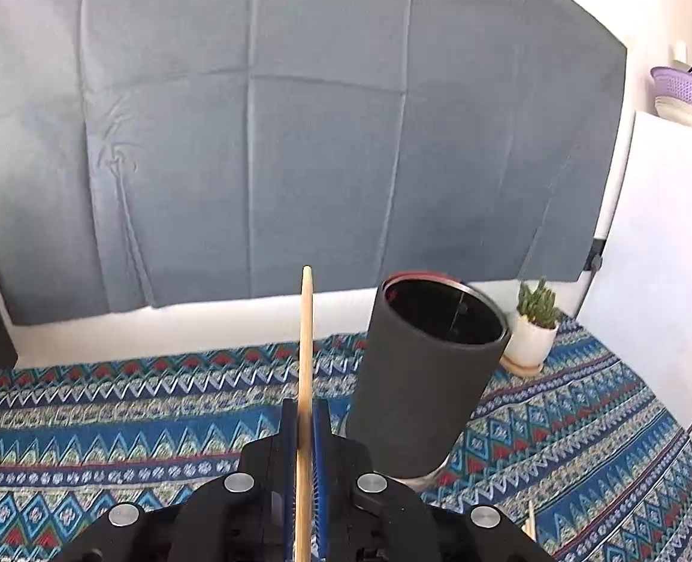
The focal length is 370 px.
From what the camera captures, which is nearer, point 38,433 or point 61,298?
point 38,433

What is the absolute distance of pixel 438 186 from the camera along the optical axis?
54.0 cm

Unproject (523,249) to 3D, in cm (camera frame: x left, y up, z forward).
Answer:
(-36.0, 7.0, 68.5)

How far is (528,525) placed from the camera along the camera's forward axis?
0.260 m

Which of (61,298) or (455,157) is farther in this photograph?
(455,157)

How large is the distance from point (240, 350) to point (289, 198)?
0.204m

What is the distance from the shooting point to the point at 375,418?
0.901 ft

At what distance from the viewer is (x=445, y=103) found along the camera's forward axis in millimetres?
480

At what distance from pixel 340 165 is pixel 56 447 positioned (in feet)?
1.536

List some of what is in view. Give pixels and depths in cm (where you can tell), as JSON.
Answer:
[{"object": "small potted plant", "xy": [535, 319], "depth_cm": 45.8}, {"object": "wooden chopstick", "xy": [305, 349]}, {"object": "dark cylindrical holder", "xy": [428, 373], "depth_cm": 23.5}, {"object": "patterned cloth", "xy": [93, 438], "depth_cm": 27.1}]

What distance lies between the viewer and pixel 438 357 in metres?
0.229

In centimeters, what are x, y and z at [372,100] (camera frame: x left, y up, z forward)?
(-4.1, 23.7, 44.4)

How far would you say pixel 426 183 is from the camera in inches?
20.90

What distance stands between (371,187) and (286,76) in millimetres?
191

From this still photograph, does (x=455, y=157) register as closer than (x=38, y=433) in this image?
No

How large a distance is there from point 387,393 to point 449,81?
0.441m

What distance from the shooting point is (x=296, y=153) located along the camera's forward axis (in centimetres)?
44.3

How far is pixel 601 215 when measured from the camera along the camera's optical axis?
0.739 m
